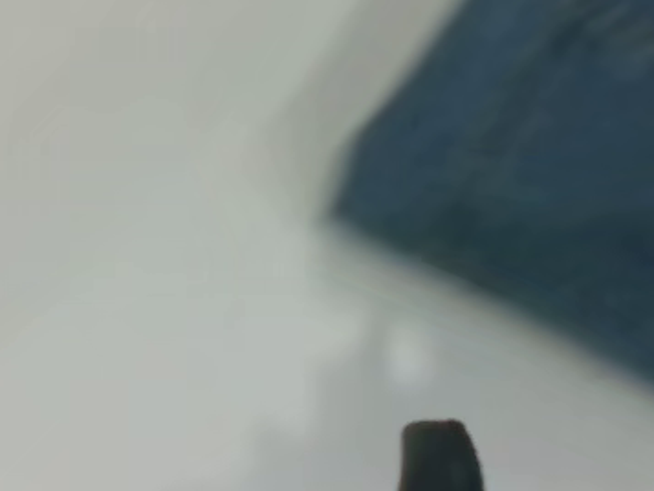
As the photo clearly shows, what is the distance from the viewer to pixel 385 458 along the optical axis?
0.345m

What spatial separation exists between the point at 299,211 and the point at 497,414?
0.295 ft

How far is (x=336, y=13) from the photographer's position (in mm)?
379

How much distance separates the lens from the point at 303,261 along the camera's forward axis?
1.183 feet

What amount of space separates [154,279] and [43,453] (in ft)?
0.213

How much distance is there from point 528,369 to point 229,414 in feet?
0.309

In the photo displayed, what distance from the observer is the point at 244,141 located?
1.221 ft

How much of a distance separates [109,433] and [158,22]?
14.0 centimetres

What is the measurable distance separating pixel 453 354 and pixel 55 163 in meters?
0.147

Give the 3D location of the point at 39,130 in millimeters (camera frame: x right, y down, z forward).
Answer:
(-98, -39, 381)

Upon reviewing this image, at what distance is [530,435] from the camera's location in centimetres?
34.4

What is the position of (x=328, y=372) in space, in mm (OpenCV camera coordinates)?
(1, 40, 353)

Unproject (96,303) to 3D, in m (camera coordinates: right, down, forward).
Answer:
(-0.075, 0.019, 0.365)

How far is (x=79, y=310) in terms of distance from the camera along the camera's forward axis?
365 millimetres

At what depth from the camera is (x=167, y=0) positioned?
389 millimetres

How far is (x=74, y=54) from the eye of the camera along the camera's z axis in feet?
1.269

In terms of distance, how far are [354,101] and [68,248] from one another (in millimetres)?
106

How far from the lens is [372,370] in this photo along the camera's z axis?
13.85 inches
